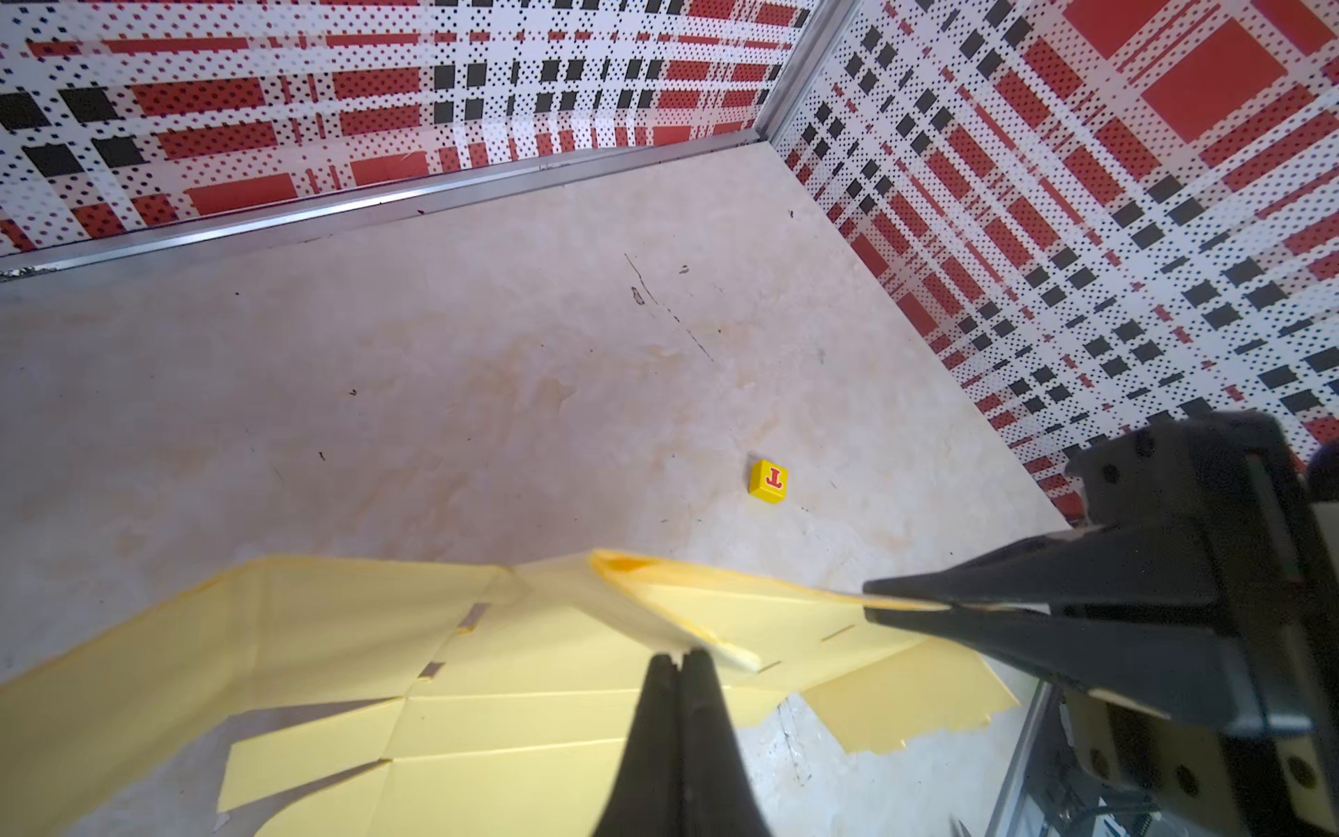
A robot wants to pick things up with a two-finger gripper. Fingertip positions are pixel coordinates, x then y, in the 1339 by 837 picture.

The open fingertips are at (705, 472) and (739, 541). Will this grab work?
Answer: No

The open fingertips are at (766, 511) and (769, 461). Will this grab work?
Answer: Yes

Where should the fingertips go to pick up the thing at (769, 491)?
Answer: [[733, 493], [794, 476]]

